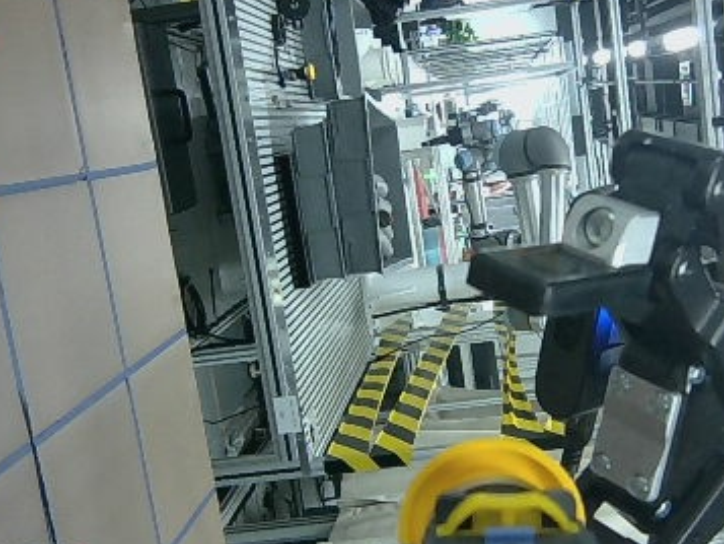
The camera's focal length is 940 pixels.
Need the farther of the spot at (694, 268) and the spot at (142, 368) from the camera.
The spot at (142, 368), it's more distant.
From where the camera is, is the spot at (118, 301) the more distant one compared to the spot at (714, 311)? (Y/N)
Y
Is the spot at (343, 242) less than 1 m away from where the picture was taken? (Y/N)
N
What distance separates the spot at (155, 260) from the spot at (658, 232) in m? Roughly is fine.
It comes to 1.15 m.
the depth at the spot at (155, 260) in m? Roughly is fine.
1.29 m from the camera.
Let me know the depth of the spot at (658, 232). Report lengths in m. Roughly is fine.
It's roughly 0.19 m from the lens.
